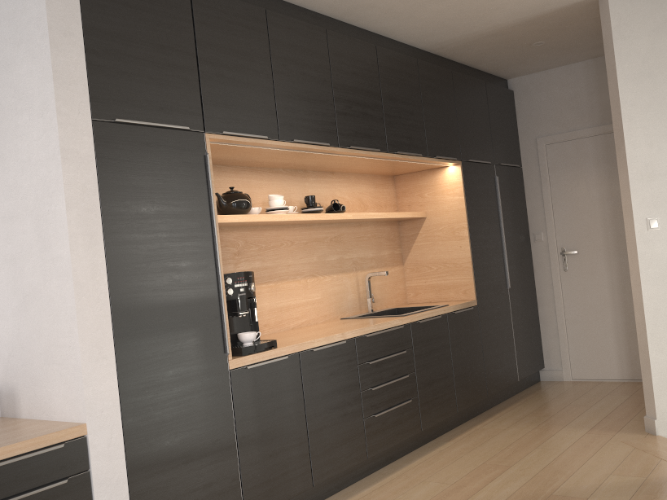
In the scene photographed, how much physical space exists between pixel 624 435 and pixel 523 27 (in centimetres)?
274

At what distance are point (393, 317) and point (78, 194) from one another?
238 centimetres

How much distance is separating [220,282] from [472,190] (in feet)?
9.18

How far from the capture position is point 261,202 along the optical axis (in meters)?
4.47

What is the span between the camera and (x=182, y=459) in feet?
9.95

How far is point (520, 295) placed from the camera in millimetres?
6083

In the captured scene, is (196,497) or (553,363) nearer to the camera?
(196,497)

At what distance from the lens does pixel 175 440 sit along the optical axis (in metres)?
3.01

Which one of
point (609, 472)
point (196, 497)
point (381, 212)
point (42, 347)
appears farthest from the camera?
point (381, 212)

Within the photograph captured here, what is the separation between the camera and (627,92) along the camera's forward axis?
14.3 ft

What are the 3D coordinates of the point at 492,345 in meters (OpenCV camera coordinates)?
(1.22, 0.74, 5.54)

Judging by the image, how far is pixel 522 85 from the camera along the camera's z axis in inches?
250

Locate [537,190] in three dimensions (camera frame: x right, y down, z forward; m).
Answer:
(1.80, -0.53, 6.32)

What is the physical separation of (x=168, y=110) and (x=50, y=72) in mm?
554

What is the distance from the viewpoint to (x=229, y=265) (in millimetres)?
4190

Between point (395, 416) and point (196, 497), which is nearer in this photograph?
point (196, 497)

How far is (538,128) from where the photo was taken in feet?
20.6

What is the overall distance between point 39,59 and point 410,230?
11.3 ft

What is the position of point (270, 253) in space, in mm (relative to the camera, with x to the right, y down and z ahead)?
(-389, 23, 4491)

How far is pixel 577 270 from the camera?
6.15 m

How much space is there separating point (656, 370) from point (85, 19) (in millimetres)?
3662

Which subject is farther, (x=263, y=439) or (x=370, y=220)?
(x=370, y=220)

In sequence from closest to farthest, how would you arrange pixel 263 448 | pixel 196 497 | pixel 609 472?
pixel 196 497 < pixel 263 448 < pixel 609 472
